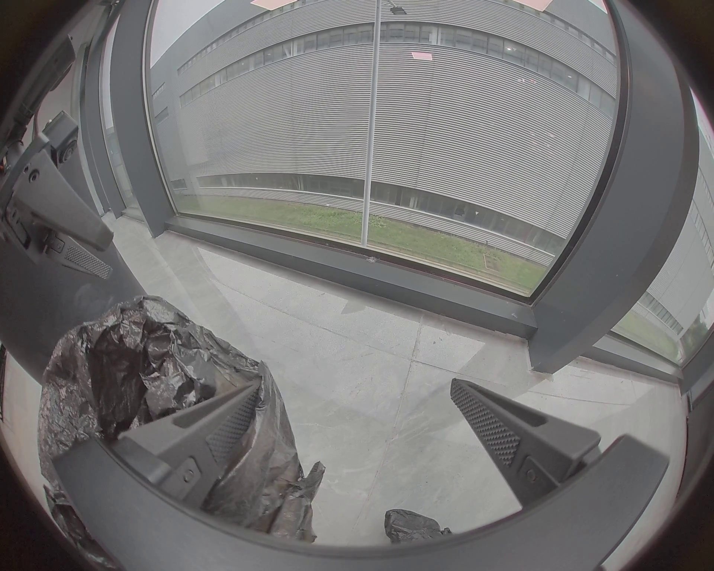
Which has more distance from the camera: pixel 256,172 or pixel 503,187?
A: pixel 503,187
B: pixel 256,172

B

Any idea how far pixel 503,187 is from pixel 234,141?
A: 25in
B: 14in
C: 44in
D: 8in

A

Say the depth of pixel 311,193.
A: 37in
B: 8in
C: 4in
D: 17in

D

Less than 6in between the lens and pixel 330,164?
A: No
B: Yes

A

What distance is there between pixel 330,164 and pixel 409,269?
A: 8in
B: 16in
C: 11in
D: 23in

C

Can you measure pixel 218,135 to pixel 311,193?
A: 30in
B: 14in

B

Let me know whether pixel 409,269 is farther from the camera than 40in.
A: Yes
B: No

B

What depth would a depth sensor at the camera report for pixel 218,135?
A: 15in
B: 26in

A

